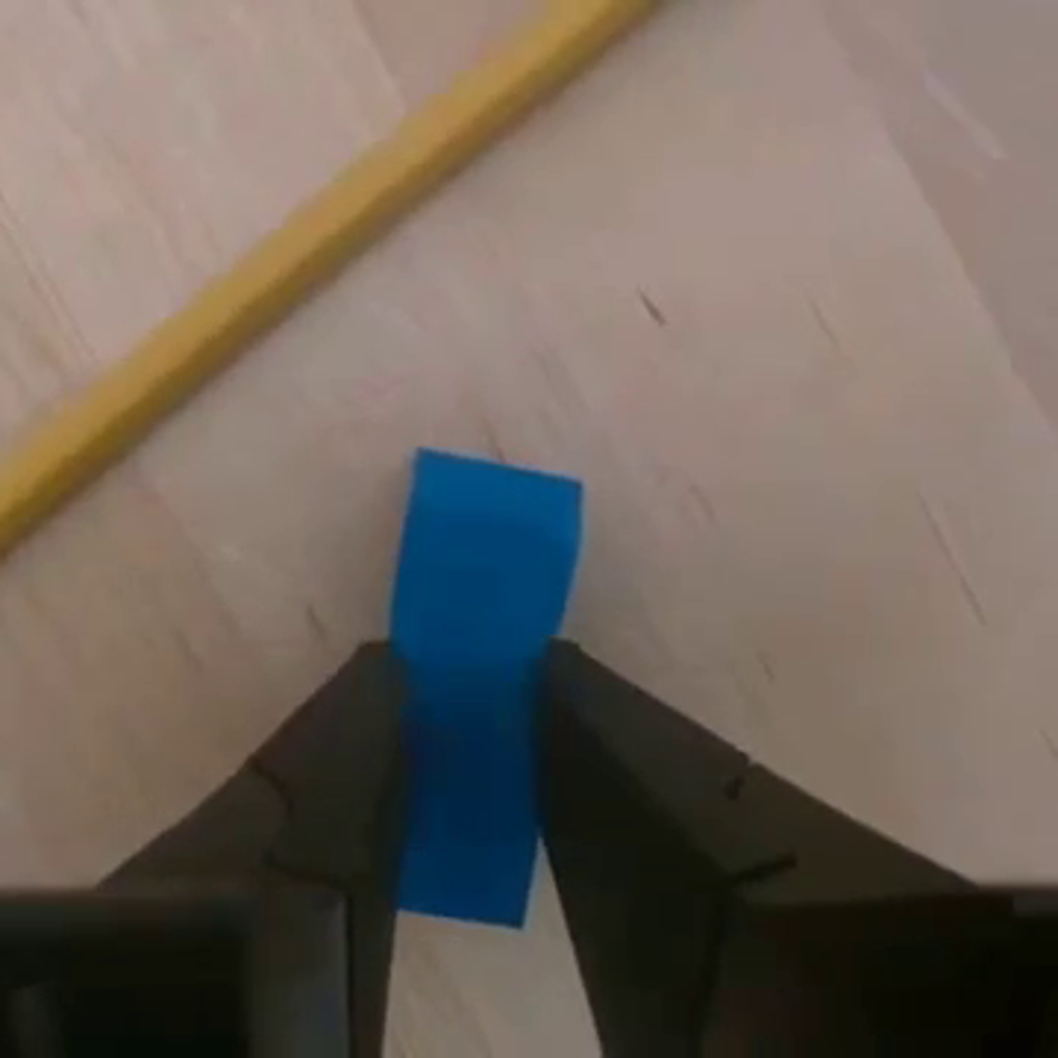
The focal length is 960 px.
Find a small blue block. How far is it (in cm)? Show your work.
Pixel: (495, 515)
Opposite edges: (437, 912), (501, 464)
Apparent size = √((501 − 437)² + (912 − 464)²) = 453 px
Physical size ≈ 4.9 cm
Distance = focal length × physical size / apparent size = 960 × 4.9 / 453 = 10.4 cm
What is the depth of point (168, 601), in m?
0.106
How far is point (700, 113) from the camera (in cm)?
10.3
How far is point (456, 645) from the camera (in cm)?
10.1
